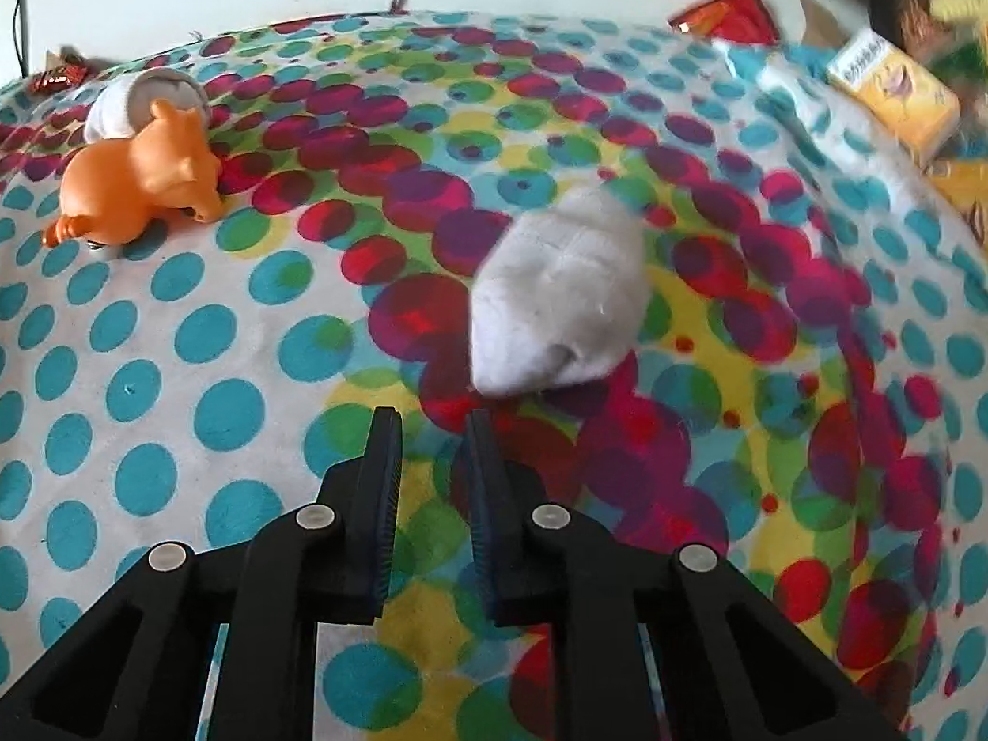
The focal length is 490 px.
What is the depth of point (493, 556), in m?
0.07
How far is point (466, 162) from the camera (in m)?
0.20
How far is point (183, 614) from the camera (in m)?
0.05
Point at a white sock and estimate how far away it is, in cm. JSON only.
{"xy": [552, 301], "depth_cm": 11.8}
